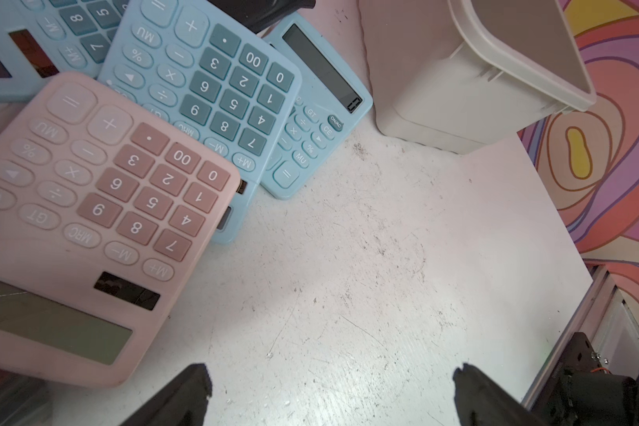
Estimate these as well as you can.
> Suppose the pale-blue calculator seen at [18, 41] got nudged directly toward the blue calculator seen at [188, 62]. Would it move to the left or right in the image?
Right.
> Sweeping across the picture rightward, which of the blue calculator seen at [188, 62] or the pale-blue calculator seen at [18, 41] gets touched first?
The pale-blue calculator.
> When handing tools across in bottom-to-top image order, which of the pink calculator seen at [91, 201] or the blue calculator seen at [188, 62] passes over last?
The blue calculator.
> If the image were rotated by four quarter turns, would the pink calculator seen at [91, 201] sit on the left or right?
Left.
